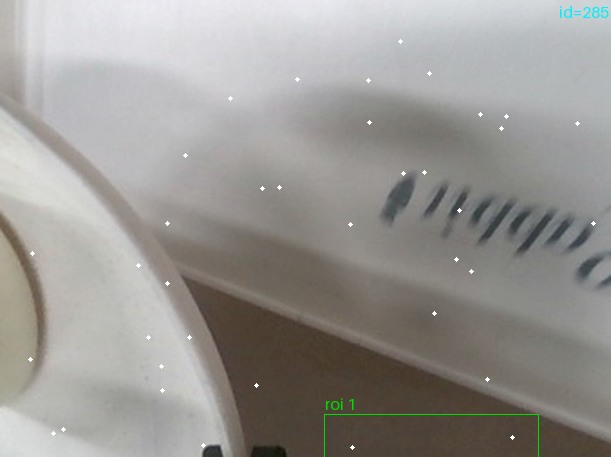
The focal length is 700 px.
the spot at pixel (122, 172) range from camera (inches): 11.0
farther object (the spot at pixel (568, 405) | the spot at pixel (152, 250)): spot at pixel (568, 405)
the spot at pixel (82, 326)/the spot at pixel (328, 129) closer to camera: spot at pixel (82, 326)
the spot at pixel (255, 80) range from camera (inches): 9.4
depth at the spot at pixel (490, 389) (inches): 8.1
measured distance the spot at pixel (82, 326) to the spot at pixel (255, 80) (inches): 4.2
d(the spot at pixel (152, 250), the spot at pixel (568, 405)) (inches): 5.1
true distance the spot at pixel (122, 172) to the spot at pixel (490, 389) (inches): 6.4
